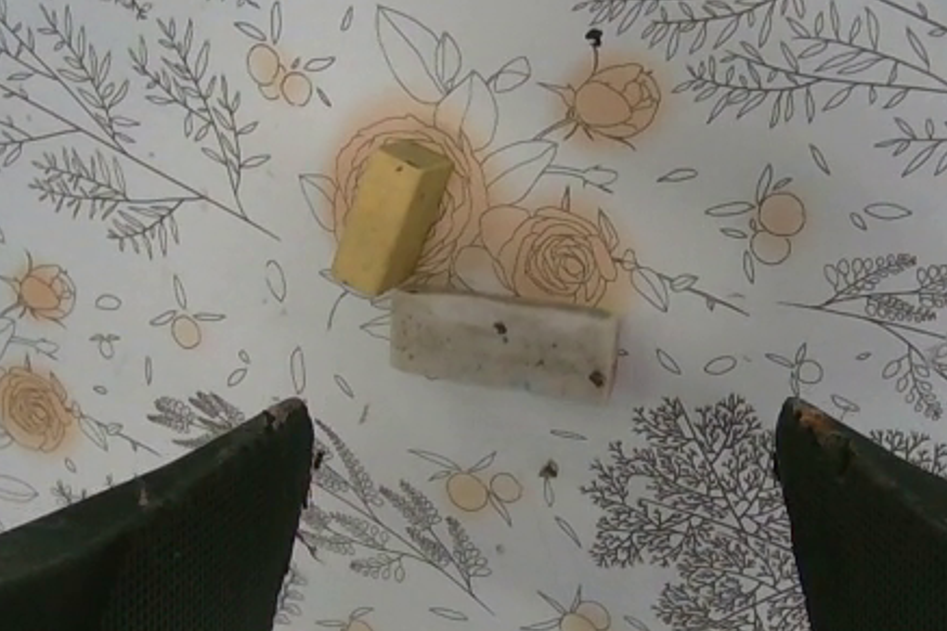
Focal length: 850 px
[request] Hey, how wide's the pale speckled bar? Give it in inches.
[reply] 0.8 in
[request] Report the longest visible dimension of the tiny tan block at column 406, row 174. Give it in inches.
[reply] 1.4 in
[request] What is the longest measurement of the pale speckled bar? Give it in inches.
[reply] 2.1 in
